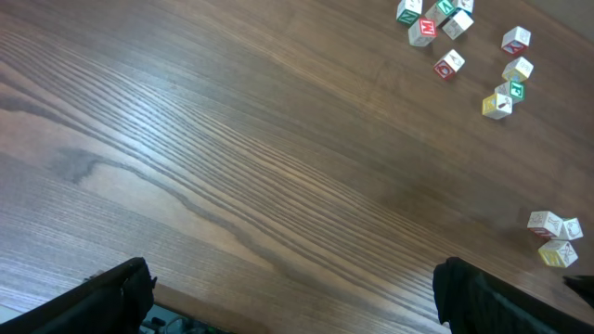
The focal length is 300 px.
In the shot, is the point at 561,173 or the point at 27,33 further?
the point at 561,173

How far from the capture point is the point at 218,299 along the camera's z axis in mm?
369

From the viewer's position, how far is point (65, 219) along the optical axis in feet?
1.153

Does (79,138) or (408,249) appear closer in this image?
(79,138)

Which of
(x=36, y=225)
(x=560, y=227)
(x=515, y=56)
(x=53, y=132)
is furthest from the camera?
(x=515, y=56)

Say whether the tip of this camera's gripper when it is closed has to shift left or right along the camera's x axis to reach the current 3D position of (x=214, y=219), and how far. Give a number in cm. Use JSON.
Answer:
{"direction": "left", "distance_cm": 10.6}

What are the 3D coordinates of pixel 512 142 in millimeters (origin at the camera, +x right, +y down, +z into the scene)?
(367, -43, 510)

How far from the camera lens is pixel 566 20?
1.971 ft

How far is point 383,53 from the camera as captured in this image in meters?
0.491

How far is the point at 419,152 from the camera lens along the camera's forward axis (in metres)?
0.468

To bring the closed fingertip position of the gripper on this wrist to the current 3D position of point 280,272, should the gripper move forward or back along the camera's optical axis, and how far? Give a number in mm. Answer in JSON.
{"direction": "forward", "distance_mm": 295}

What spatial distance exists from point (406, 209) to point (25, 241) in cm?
48.2

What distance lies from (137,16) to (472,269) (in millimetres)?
495

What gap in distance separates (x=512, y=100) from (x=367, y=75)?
0.853ft

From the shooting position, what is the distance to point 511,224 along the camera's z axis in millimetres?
477

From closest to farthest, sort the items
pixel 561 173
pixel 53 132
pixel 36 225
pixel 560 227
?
pixel 36 225 < pixel 53 132 < pixel 560 227 < pixel 561 173

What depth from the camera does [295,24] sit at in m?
0.468

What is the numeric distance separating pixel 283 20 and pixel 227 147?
0.220 m

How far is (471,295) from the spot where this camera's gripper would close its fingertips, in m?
0.050

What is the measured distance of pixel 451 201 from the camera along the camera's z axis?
1.518ft

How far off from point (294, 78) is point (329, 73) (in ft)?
0.182

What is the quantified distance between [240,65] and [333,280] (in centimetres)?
32.8

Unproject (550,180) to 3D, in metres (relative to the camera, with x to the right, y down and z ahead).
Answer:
(0.433, 0.022, 0.511)

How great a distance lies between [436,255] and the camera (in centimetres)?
44.0

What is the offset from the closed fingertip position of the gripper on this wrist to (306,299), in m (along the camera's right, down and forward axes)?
(0.012, 0.138, 0.296)

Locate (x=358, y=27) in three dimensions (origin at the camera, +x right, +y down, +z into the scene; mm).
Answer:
(99, -230, 491)
